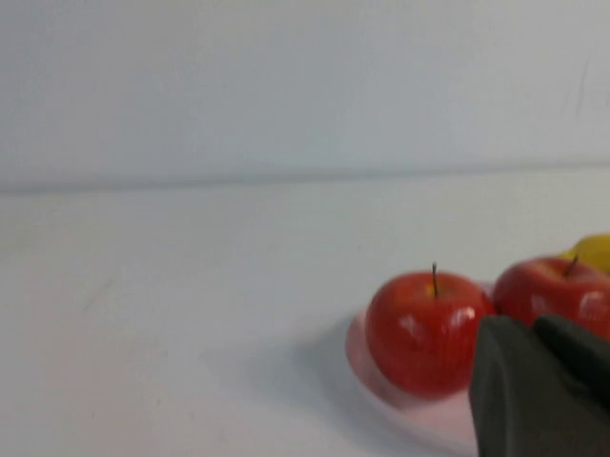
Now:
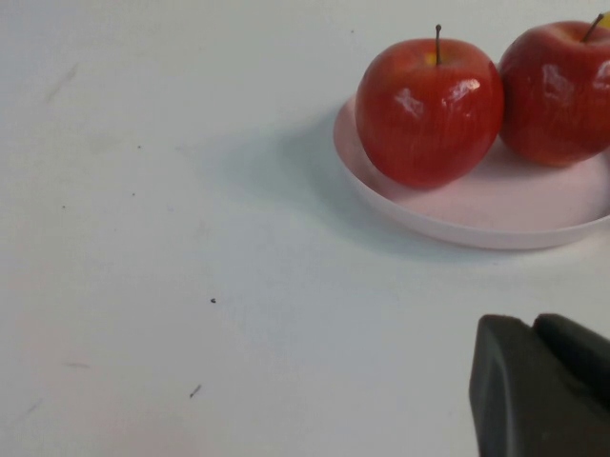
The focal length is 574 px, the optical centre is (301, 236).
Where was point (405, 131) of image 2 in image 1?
[411, 352]
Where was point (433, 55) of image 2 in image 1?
[431, 288]
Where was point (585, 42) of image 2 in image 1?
[567, 277]
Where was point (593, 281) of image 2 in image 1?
out of view
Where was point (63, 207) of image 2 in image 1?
[93, 411]
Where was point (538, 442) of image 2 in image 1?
on the gripper
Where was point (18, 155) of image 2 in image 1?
[56, 357]
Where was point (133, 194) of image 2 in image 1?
[159, 400]
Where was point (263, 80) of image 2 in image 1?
[282, 288]
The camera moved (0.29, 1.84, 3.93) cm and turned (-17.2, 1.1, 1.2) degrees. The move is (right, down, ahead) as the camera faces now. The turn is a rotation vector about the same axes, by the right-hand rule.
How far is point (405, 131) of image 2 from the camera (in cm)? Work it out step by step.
Match in image 1: (411, 352)
Lens distortion: small
With the camera's turn undone = (411, 352) rotated by (17.2, -1.1, -1.2) degrees = (399, 176)
Disparity in y = 176 - 131 = 45 px
Pixels from centre = 176 - 236 = -60 px
Depth = (focal length * move down - pixels from centre * move ahead) / disparity = (574 * 1.84 - (-60) * 3.93) / 45 = (1056.16 - (-235.8)) / 45 = 1291.96 / 45 = 28.7 cm
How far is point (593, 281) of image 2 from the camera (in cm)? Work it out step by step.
Match in image 1: out of view, so can't triangulate
Estimated depth ≈ 28.4 cm
